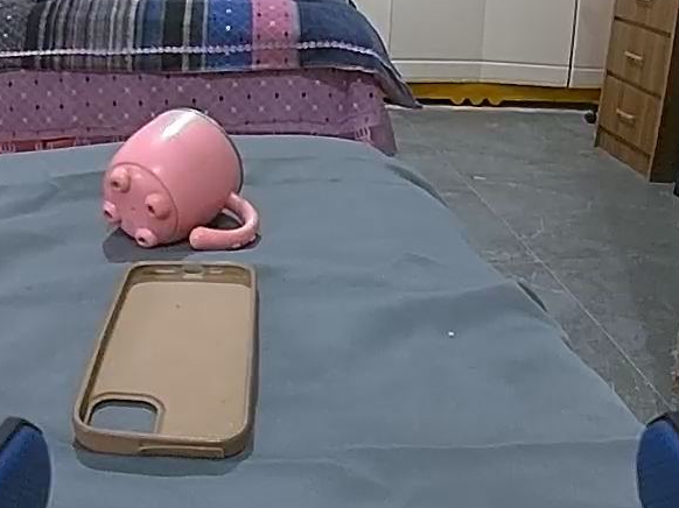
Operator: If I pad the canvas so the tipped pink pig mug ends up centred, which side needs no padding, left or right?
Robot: Right
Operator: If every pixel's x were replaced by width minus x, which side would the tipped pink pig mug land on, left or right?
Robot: Right
